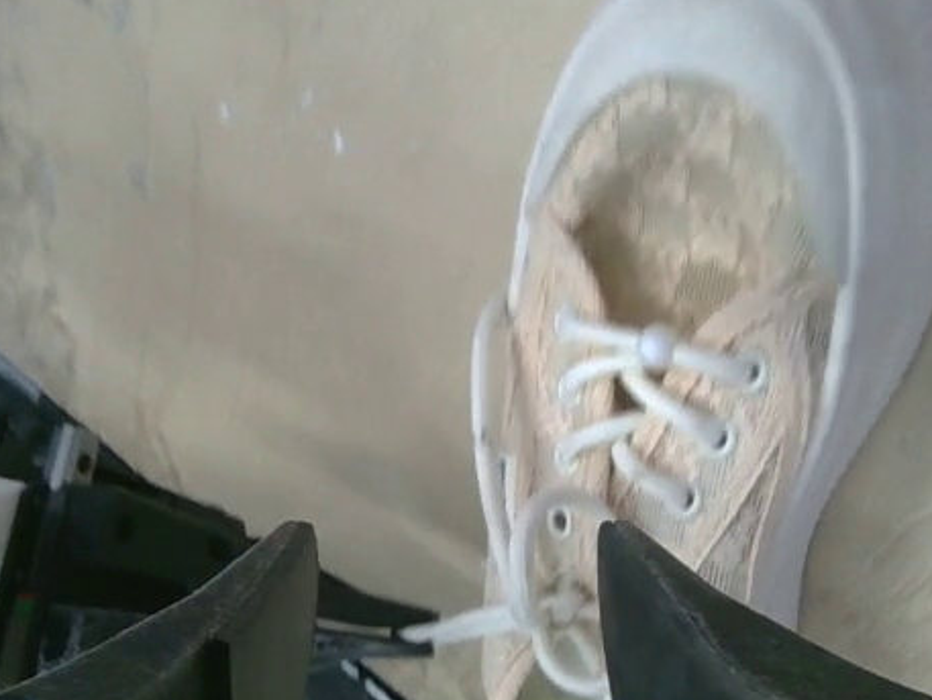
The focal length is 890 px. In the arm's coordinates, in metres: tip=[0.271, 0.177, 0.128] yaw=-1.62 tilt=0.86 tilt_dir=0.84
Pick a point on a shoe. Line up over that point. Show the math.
Shoe: at (698, 337)
Where the gripper would land: (662, 426)
Gap right in the image ~ 0.004 m
Gap up in the image ~ 0.019 m
Image right, in the arm's axes = (cos(yaw), sin(yaw)) = (cos(-1.62), sin(-1.62)) = (-0.049, -0.999)
Image up, in the arm's axes = (-sin(yaw), cos(yaw)) = (0.999, -0.049)
Move = gap right * image right + gap up * image up = 0.004 * (-0.049, -0.999) + 0.019 * (0.999, -0.049) = (0.019, -0.005) m
Goal = tip + move = (0.271, 0.177) + (0.019, -0.005) = (0.290, 0.172) m
Distance to move = sqrt(0.019**2 + (-0.005)**2) = 0.01965 m
Lined up to begin with (within 0.02 m)? 0.01965 < 0.02, so yes
